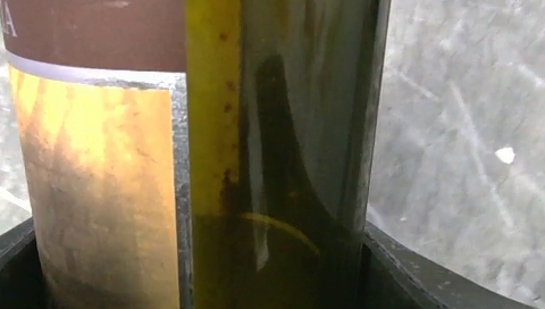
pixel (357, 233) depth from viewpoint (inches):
4.0
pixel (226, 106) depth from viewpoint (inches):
2.9
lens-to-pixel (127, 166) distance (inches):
2.9
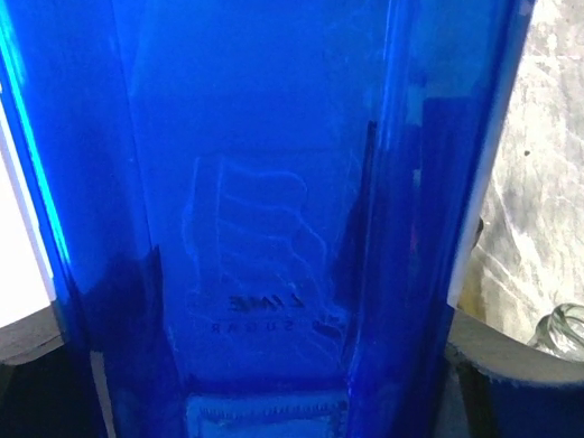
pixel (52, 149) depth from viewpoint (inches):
2.6
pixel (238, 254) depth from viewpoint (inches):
3.0
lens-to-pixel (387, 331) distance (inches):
3.2
